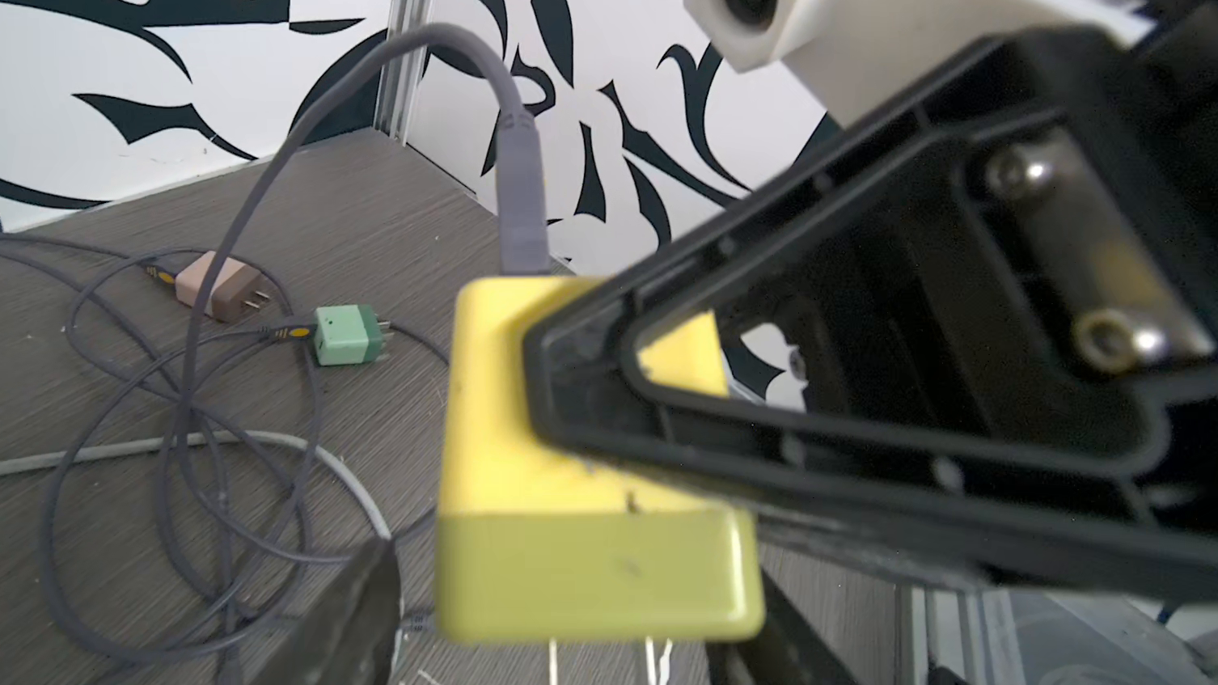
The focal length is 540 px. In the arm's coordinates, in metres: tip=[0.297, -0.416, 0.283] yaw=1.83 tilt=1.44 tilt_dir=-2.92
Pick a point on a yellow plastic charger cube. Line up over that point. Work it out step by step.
Yellow plastic charger cube: at (588, 552)
Where the gripper would land: (539, 571)
Gap right in the image ≈ -0.004 m
Gap up in the image ≈ -0.014 m (as if seen from straight overhead; perspective puts the point's pixel above the landing spot)
Image right, in the arm's axes = (cos(yaw), sin(yaw)) = (cos(1.83), sin(1.83)) = (-0.256, 0.967)
Image up, in the arm's axes = (-sin(yaw), cos(yaw)) = (-0.967, -0.256)
Move = gap right × image right + gap up × image up = -0.004 × (-0.256, 0.967) + (-0.014) × (-0.967, -0.256) = (0.015, 0.000) m
New position = tip + move = (0.297, -0.416) + (0.015, 0.000) = (0.312, -0.416) m
Length of the move = √(0.015² + 0.000²) = 0.015 m
Lined up to begin with (within 0.02 m)? 0.015 < 0.02, so yes
